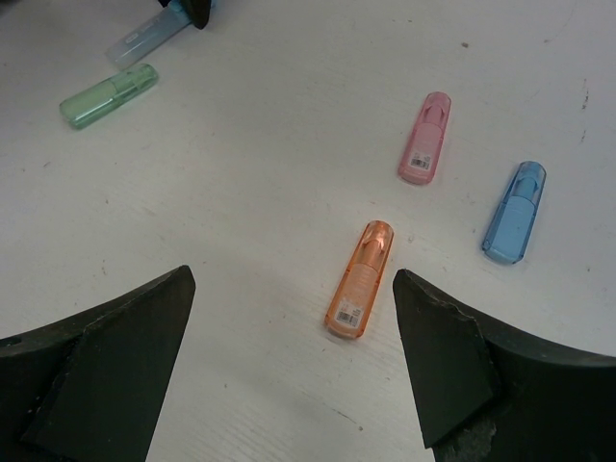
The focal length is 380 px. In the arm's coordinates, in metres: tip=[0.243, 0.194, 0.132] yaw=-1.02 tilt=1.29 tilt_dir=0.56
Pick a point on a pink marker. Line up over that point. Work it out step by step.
Pink marker: pixel (420, 159)
Spot straight below the gripper: (306, 327)
Error right in the image ≈ 0.086 m
Error up in the image ≈ 0.121 m
Image right, in the arm's axes = (cos(yaw), sin(yaw)) = (cos(-1.02), sin(-1.02)) = (0.523, -0.852)
Image up, in the arm's axes = (-sin(yaw), cos(yaw)) = (0.852, 0.523)
Move = error right * image right + error up * image up = 0.086 * (0.523, -0.852) + 0.121 * (0.852, 0.523) = (0.148, -0.010) m
Goal = tip + move = (0.243, 0.194) + (0.148, -0.010) = (0.391, 0.184) m
Distance to move = sqrt(0.148^2 + (-0.010)^2) = 0.148 m
Lined up already (within 0.02 m)? 0.148 >= 0.02, so no
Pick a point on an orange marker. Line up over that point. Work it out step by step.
Orange marker: pixel (349, 310)
Spot straight below the gripper: (306, 327)
Error right in the image ≈ 0.029 m
Error up in the image ≈ 0.008 m
Image right, in the arm's axes = (cos(yaw), sin(yaw)) = (cos(-1.02), sin(-1.02)) = (0.523, -0.852)
Image up, in the arm's axes = (-sin(yaw), cos(yaw)) = (0.852, 0.523)
Move = error right * image right + error up * image up = 0.029 * (0.523, -0.852) + 0.008 * (0.852, 0.523) = (0.022, -0.021) m
Goal = tip + move = (0.243, 0.194) + (0.022, -0.021) = (0.265, 0.173) m
Distance to move = sqrt(0.022^2 + (-0.021)^2) = 0.030 m
Lined up already (within 0.02 m)? 0.030 >= 0.02, so no
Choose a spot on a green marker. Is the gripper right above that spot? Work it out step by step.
Green marker: pixel (84, 108)
Spot straight below the gripper: (306, 327)
Error right in the image ≈ -0.186 m
Error up in the image ≈ 0.177 m
Image right, in the arm's axes = (cos(yaw), sin(yaw)) = (cos(-1.02), sin(-1.02)) = (0.523, -0.852)
Image up, in the arm's axes = (-sin(yaw), cos(yaw)) = (0.852, 0.523)
Move = error right * image right + error up * image up = -0.186 * (0.523, -0.852) + 0.177 * (0.852, 0.523) = (0.054, 0.251) m
Goal = tip + move = (0.243, 0.194) + (0.054, 0.251) = (0.297, 0.445) m
Distance to move = sqrt(0.054^2 + 0.251^2) = 0.257 m
Lined up (within 0.02 m)? 0.257 >= 0.02, so no
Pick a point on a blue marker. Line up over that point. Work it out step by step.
Blue marker: pixel (505, 241)
Spot straight below the gripper: (306, 327)
Error right in the image ≈ 0.139 m
Error up in the image ≈ 0.056 m
Image right, in the arm's axes = (cos(yaw), sin(yaw)) = (cos(-1.02), sin(-1.02)) = (0.523, -0.852)
Image up, in the arm's axes = (-sin(yaw), cos(yaw)) = (0.852, 0.523)
Move = error right * image right + error up * image up = 0.139 * (0.523, -0.852) + 0.056 * (0.852, 0.523) = (0.120, -0.089) m
Goal = tip + move = (0.243, 0.194) + (0.120, -0.089) = (0.363, 0.105) m
Distance to move = sqrt(0.120^2 + (-0.089)^2) = 0.149 m
Lined up already (within 0.02 m)? 0.149 >= 0.02, so no
